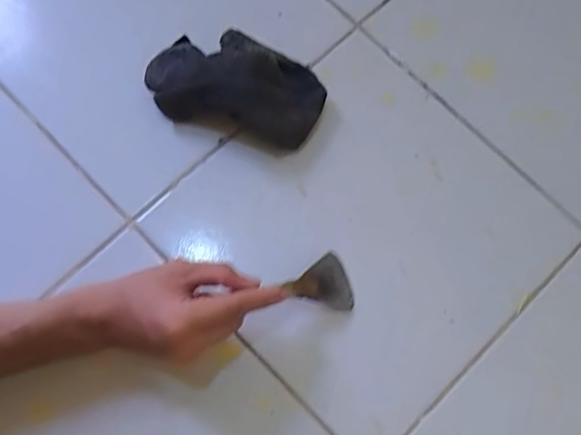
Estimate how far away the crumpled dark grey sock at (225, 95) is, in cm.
46.6
